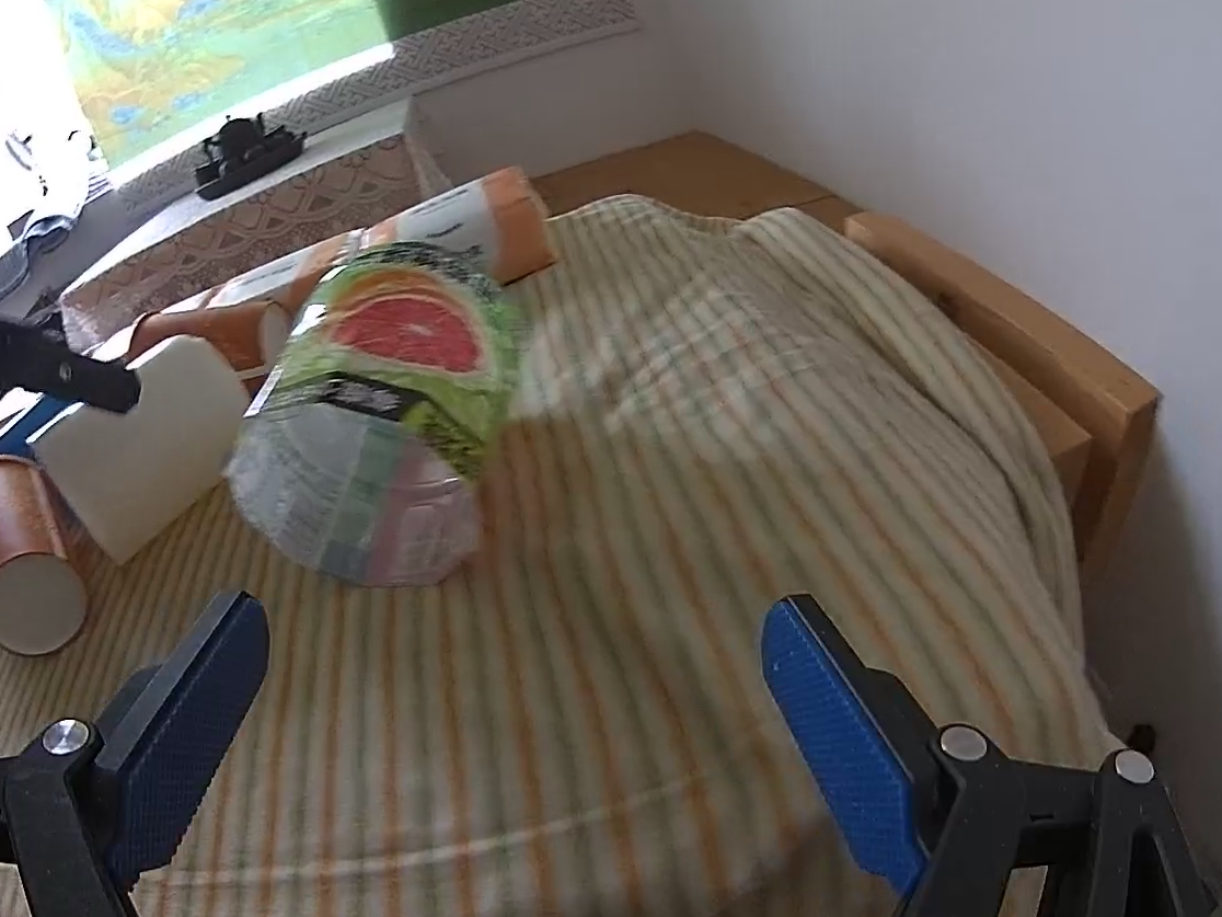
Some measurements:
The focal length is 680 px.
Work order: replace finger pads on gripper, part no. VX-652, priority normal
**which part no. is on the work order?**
The part number is VX-652.

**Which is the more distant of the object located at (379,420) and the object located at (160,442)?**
The object located at (160,442).

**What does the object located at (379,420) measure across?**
Approx. 7.0 centimetres.

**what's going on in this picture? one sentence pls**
A black gripper with blue-padded fingers is held open over a striped cloth where a green package with a citrus picture and some orange and white items are lying, near a bright window.

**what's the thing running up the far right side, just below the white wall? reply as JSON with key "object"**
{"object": "light brown wooden furniture frame"}

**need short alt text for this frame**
Open gripper with blue pads above a striped cloth, with packages and rolled items lying at the left.

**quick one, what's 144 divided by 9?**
144 divided by 9 is 16.

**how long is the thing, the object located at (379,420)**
Approx. 12.1 centimetres.

